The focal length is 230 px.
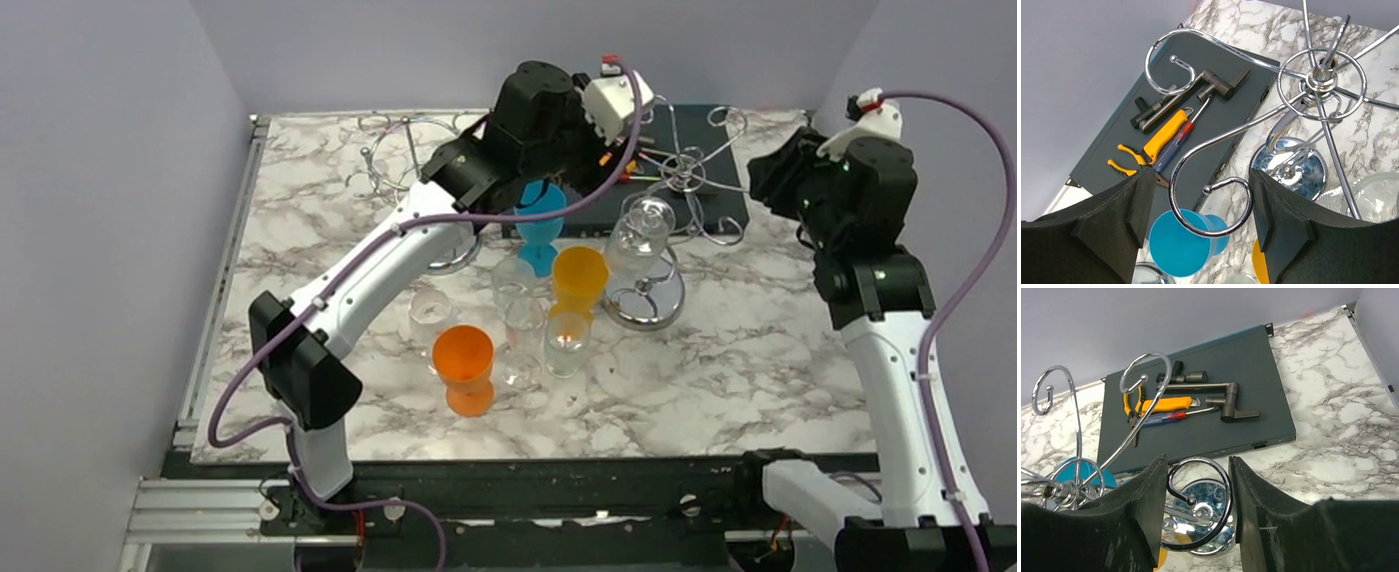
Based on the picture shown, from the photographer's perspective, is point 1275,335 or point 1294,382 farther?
point 1275,335

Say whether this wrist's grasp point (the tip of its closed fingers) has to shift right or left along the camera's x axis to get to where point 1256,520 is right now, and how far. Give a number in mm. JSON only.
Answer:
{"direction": "right", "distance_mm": 21}

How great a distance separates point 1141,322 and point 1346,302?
0.496 metres

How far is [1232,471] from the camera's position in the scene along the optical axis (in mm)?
137

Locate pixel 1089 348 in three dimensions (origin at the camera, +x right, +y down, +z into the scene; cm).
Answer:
(-32.1, -21.8, 60.3)

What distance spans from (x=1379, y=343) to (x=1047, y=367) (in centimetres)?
84.4

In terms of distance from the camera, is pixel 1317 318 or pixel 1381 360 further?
pixel 1317 318

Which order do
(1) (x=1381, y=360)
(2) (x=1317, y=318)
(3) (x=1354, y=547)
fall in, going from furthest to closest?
(2) (x=1317, y=318) > (1) (x=1381, y=360) > (3) (x=1354, y=547)

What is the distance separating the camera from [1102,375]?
2.282 ft

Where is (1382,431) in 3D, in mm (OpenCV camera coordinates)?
(313, 1, 421)

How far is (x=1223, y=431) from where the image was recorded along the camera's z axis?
0.468 m

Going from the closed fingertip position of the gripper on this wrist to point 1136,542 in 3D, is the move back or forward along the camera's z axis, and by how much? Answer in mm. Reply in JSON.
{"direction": "back", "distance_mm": 69}

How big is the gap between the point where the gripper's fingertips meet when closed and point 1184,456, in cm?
33.0

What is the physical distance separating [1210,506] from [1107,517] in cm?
39.9

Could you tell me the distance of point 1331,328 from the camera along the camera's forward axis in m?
0.537

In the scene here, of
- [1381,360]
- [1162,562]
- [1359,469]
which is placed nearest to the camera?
[1359,469]

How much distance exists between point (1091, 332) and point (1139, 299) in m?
0.157

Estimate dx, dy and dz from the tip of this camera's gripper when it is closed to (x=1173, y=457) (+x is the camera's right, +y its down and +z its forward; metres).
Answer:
(-0.073, 0.034, 0.332)

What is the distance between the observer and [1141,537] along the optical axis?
86mm

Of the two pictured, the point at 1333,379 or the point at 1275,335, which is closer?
the point at 1333,379

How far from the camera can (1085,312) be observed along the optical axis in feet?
1.681

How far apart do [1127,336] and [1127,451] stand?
29.1 cm

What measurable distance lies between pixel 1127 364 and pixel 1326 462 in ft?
1.874

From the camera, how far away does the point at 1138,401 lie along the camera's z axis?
1.812 feet

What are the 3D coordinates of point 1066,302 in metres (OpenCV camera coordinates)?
(-0.310, -0.276, 0.489)

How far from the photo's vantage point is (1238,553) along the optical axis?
16.31 inches

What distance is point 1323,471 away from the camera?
1.394 feet
